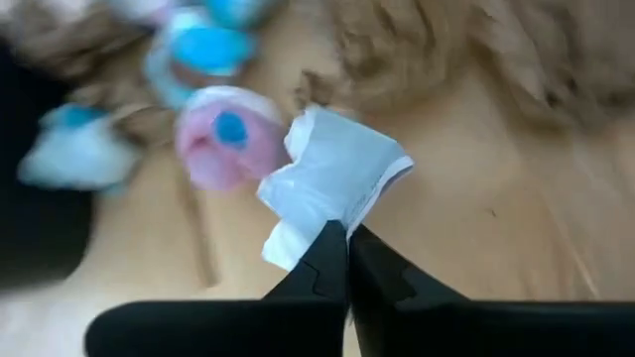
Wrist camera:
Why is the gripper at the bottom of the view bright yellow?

It is not yellow; it is black.

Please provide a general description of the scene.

A black gripper at the lower edge of the view is positioned at a crumpled white item above a light brown surface. Several blurry pink, white and blue items lie toward the upper left, along with crumpled brown material across the top. A dark object is visible at the left edge.

The spot at (28, 50) is further than the white wrapper at (332, 170) by how much? Answer in a sentence.

With the white wrapper at (332, 170) set to zero depth, the spot at (28, 50) sits at 2.3 inches.

How far apart are the white wrapper at (332, 170) and the spot at (28, 50) in real space, point to point? Answer in a sentence.

The actual distance between the white wrapper at (332, 170) and the spot at (28, 50) is close to 7.1 inches.

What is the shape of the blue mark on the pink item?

Roughly round or oval.

